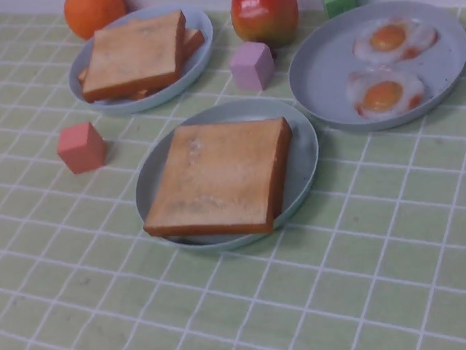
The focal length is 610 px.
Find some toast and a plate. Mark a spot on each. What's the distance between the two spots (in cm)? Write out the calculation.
Toast: pixel (223, 172), depth ≈ 55.6 cm
Plate: pixel (323, 65), depth ≈ 67.4 cm
Offset across the image ≈ 15.8 cm
Depth offset = 67.4 - 55.6 = 11.8 cm
Straight-line distance = √(offset across the image² + depth offset²) = √(15.8² + 11.8²) = 19.7 cm
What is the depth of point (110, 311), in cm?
54.8
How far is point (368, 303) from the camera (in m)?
0.486
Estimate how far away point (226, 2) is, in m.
0.794
